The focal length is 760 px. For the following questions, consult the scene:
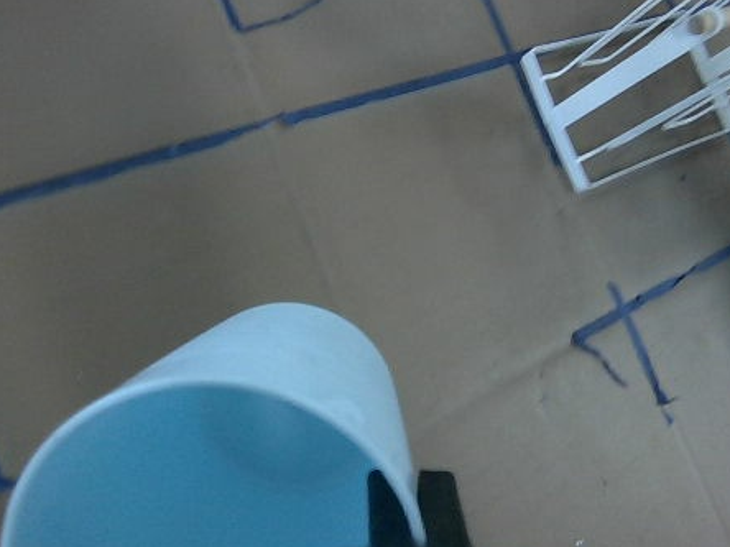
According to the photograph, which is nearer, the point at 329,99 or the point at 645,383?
the point at 329,99

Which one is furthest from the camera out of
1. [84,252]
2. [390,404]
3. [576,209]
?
[576,209]

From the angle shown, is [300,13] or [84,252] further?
[300,13]

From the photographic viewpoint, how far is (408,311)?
571 mm

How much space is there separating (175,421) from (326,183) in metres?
0.386

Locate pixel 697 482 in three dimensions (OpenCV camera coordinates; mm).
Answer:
(282, 177, 654)

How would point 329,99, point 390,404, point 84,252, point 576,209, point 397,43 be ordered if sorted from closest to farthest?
1. point 390,404
2. point 84,252
3. point 329,99
4. point 397,43
5. point 576,209

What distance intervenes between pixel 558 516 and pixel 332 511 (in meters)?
0.433

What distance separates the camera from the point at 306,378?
151 millimetres

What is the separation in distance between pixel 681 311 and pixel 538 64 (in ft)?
0.848

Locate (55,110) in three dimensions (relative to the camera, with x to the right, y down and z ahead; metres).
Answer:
(-0.201, -0.106, 0.491)

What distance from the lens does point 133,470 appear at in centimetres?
18.1

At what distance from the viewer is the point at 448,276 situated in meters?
0.594

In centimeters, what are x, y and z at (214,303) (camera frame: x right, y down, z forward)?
(-10.0, 2.0, 50.8)

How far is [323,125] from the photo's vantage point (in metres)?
0.576

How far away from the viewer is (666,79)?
0.762 meters

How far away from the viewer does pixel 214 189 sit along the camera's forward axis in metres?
0.527

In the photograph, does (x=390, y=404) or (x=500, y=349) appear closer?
(x=390, y=404)

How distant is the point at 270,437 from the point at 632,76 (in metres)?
0.485

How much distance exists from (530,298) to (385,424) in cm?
48.1

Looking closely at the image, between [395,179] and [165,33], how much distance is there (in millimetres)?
201

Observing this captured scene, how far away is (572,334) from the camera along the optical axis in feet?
2.079

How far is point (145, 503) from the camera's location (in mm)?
182
